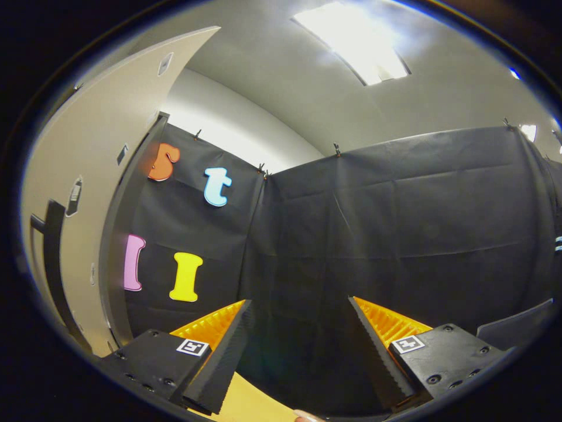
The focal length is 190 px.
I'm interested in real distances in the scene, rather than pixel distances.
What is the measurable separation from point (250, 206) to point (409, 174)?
3.154ft

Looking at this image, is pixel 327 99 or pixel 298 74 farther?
pixel 327 99

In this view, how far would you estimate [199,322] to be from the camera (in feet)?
0.32

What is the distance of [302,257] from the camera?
0.88m

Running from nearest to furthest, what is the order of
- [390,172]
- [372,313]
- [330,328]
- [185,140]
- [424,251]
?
1. [372,313]
2. [424,251]
3. [330,328]
4. [390,172]
5. [185,140]

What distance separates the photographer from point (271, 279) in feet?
3.10

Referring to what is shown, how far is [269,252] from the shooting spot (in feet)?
3.39

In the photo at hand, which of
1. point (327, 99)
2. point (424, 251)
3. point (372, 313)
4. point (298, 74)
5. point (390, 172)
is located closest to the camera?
point (372, 313)

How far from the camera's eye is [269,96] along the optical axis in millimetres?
1675

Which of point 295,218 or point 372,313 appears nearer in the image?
point 372,313

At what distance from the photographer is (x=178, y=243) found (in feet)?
2.83

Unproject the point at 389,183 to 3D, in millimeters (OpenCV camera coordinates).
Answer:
(473, -140, 722)

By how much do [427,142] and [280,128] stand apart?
1.75 meters

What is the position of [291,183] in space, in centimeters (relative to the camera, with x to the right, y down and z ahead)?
(6.6, -19.1, 114.7)

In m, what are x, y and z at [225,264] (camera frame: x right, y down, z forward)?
(-0.330, 0.348, 1.030)

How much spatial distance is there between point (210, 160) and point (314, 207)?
70.6 cm

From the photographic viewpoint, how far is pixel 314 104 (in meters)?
1.68

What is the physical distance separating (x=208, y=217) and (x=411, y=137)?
3.910 ft

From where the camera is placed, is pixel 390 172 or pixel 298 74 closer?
pixel 390 172

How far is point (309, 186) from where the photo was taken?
1034 mm

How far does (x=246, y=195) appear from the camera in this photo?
1232 millimetres

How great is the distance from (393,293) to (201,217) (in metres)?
1.01

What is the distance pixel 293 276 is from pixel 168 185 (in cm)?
82.8
